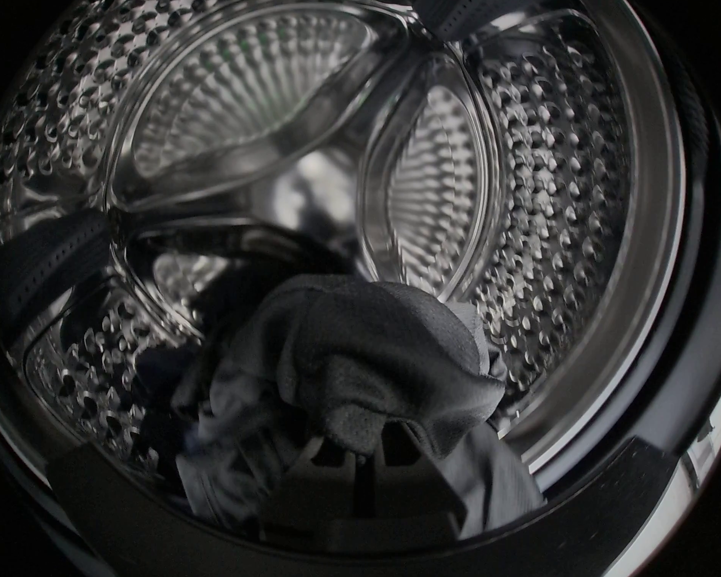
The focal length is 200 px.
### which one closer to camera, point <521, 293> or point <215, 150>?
Point <215, 150> is closer.

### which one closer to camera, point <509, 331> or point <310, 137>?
Point <310, 137> is closer.

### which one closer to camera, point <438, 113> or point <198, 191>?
Point <198, 191> is closer.

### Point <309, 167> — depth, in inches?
Approximately 5.7 in.

